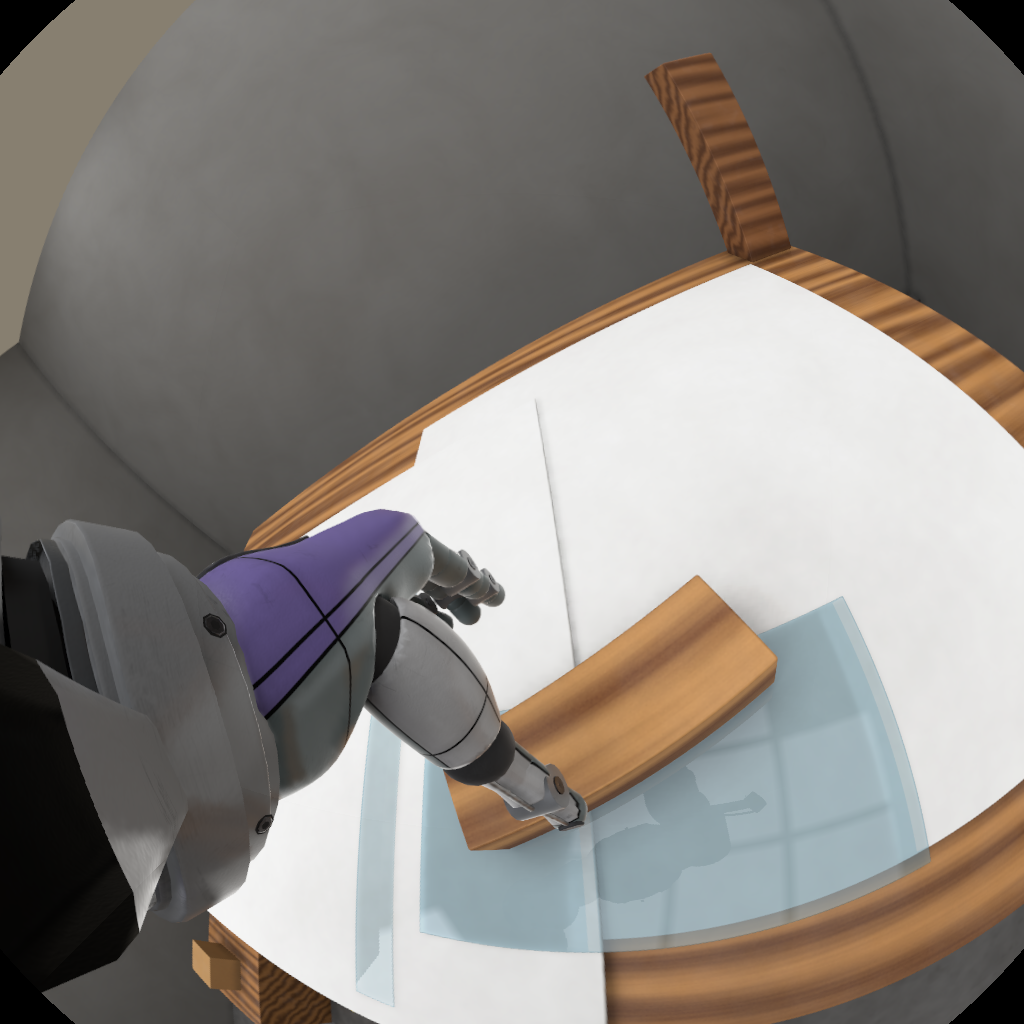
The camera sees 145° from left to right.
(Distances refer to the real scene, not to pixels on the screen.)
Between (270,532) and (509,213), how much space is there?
1.197m

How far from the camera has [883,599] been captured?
0.193 meters

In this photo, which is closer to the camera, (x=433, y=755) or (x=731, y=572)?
(x=433, y=755)

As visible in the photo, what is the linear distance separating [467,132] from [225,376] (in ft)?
4.237

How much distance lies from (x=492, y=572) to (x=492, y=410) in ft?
1.140

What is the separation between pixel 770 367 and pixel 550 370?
0.369 metres

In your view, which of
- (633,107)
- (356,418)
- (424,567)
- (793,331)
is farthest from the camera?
(356,418)

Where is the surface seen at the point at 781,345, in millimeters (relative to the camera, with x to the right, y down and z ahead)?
(332, -205, 394)

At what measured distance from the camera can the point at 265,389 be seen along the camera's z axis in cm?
138.7

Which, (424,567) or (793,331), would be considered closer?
(424,567)

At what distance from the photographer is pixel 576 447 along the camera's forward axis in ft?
1.594

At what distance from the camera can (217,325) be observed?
3.820 feet

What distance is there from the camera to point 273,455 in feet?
5.296

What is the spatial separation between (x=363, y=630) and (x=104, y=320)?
86.91 inches

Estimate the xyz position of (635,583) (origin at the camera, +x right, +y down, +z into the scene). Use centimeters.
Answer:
(10.4, 6.0, 32.6)

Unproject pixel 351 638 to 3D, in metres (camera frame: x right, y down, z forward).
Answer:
(-0.029, 0.023, 0.068)

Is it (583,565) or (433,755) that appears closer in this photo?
(433,755)

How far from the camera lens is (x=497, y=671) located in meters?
0.339

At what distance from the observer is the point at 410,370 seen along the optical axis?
1.394 meters

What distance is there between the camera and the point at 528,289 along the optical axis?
120.4cm

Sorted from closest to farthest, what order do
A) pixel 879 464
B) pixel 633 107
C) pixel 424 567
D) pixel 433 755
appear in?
pixel 433 755, pixel 424 567, pixel 879 464, pixel 633 107

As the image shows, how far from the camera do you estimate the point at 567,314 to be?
1.268m

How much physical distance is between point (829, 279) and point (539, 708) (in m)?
0.701
